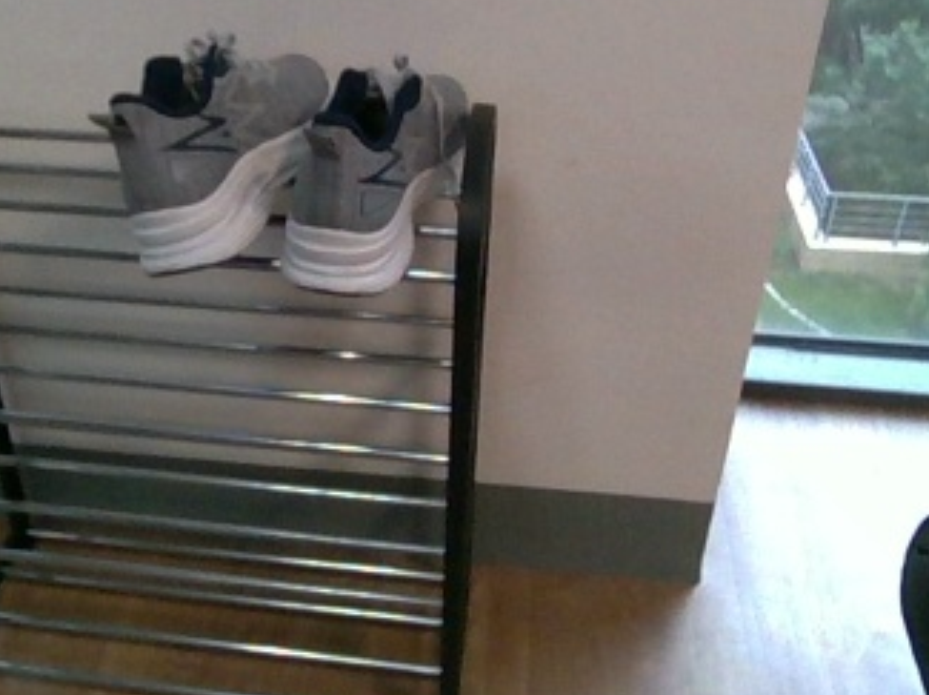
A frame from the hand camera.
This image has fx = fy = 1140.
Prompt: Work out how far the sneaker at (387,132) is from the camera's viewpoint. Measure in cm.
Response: Approx. 70.4cm.

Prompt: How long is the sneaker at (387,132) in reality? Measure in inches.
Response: Approx. 6.0in.

